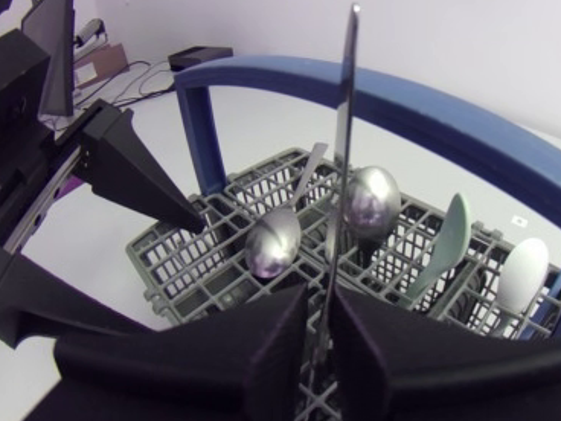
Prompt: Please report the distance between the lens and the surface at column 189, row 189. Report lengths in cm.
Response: about 47.0 cm

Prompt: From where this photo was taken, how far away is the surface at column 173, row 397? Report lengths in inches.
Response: about 1.5 in

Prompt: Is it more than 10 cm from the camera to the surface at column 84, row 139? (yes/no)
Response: yes

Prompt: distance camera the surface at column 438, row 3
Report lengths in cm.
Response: about 48.8 cm

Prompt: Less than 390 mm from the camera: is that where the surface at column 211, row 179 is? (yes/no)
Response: yes

